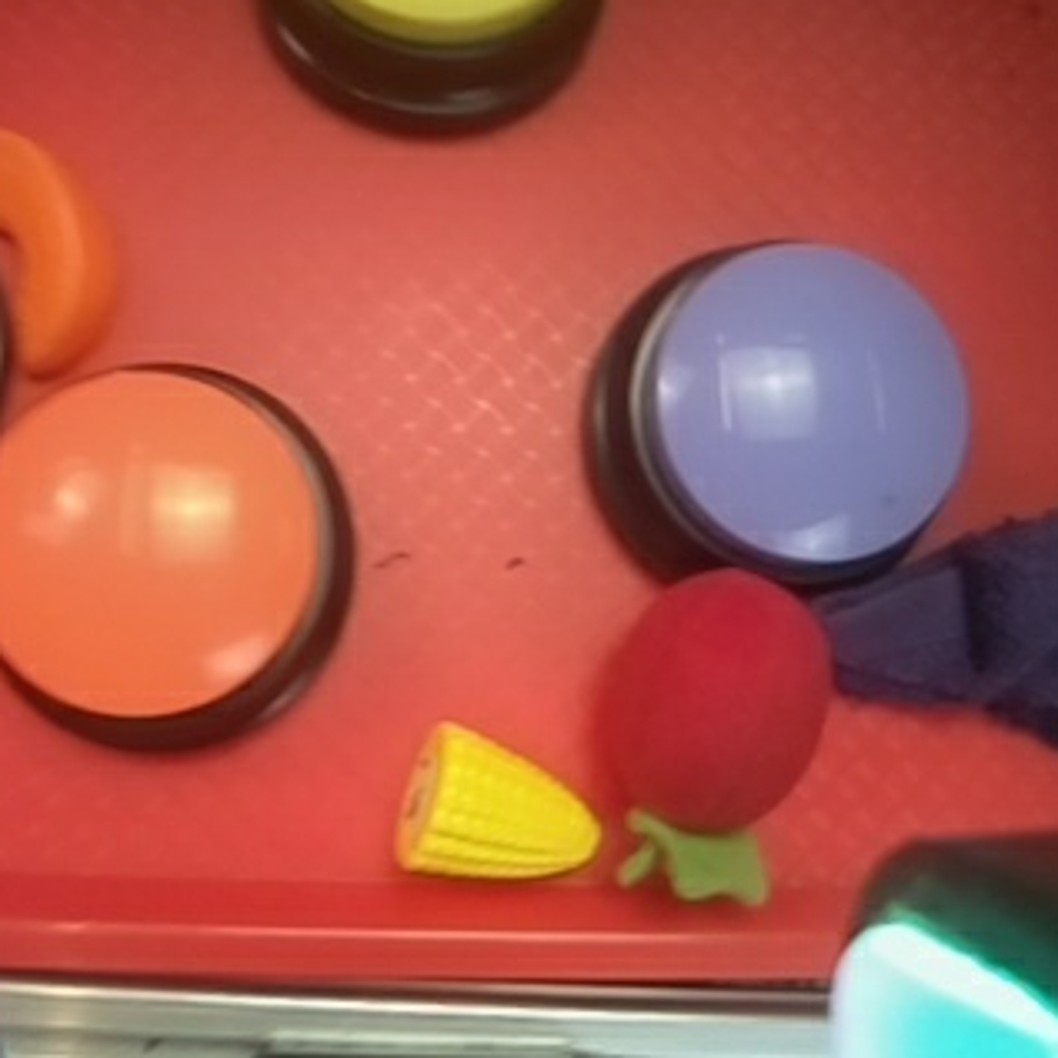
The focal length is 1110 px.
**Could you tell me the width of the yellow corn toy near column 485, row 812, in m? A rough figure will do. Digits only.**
0.03

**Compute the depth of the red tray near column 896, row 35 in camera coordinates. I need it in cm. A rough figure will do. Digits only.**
28

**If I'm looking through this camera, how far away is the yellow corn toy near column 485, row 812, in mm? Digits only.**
230

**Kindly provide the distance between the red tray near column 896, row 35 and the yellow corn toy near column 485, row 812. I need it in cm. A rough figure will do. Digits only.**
23

